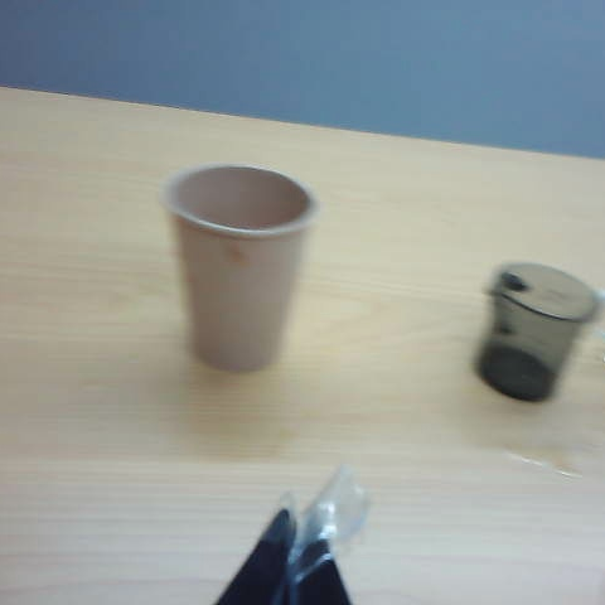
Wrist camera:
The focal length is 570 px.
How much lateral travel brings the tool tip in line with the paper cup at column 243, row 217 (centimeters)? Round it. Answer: left 5
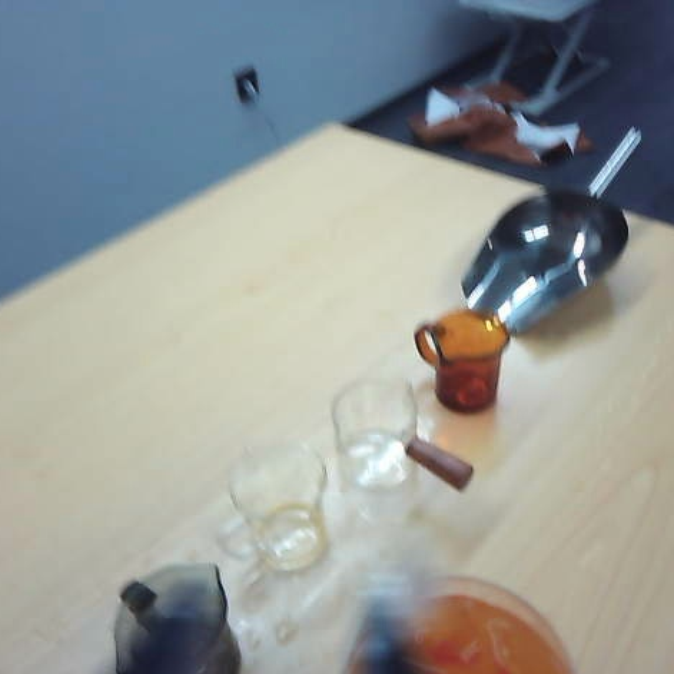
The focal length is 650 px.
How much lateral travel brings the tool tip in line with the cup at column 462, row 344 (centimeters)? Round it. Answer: right 10
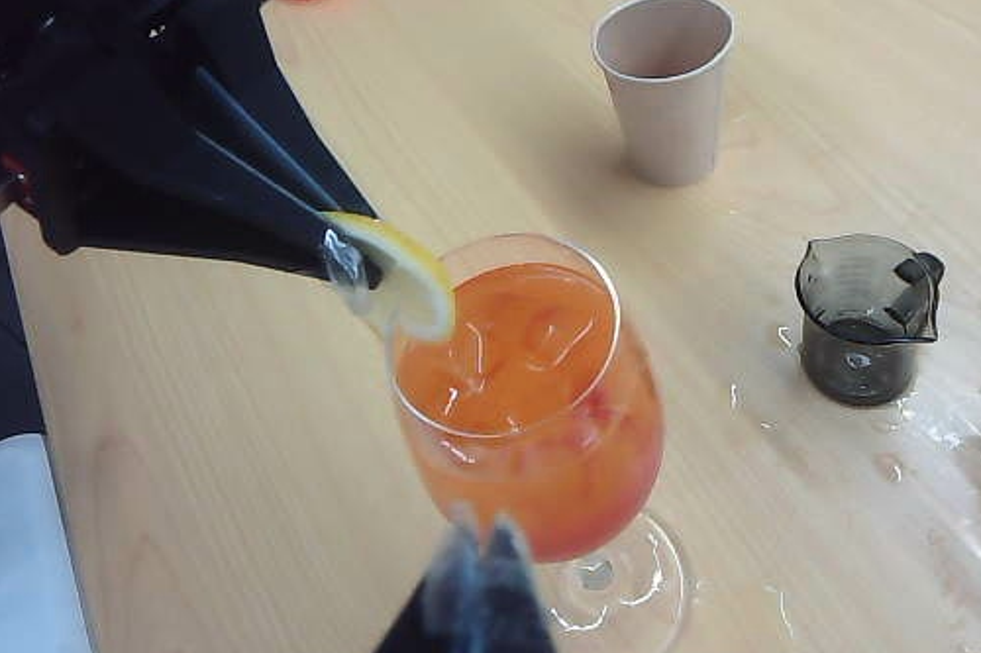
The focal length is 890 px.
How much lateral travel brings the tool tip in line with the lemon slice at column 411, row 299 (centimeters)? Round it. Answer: left 3
